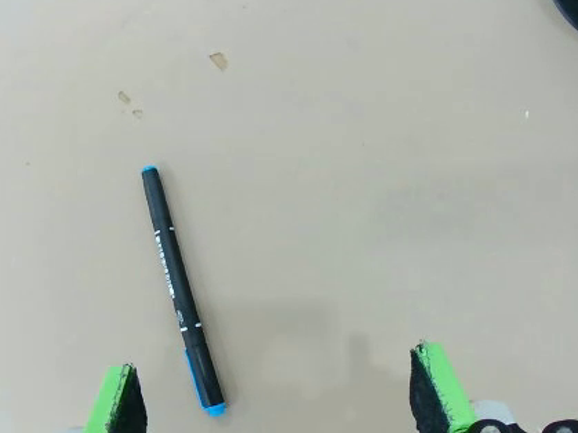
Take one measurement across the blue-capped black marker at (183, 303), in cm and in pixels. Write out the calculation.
True size ≈ 13.1 cm
Endpoints: (144, 168), (216, 416)
Apparent size = sqrt((216 - 144)^2 + (416 - 168)^2) = 258 px
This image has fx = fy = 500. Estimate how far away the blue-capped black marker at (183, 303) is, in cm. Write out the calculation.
Depth = focal length * true size / apparent size = 500 * 13.1 / 258 = 25.4 cm
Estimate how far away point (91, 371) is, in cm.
25.6
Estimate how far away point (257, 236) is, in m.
0.249
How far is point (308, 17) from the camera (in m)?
0.258
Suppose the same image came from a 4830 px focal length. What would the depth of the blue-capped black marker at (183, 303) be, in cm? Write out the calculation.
Depth = focal length * true size / apparent size = 4830 * 13.1 / 258 = 245.2 cm
